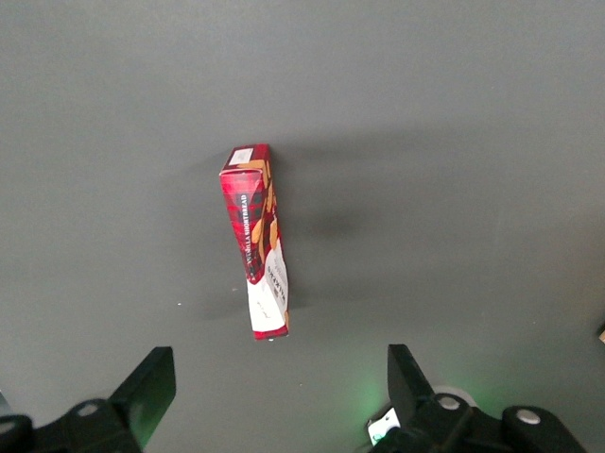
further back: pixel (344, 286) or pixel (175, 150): pixel (344, 286)
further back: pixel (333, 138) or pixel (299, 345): pixel (299, 345)
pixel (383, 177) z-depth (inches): 18.6
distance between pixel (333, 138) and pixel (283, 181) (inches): 3.2
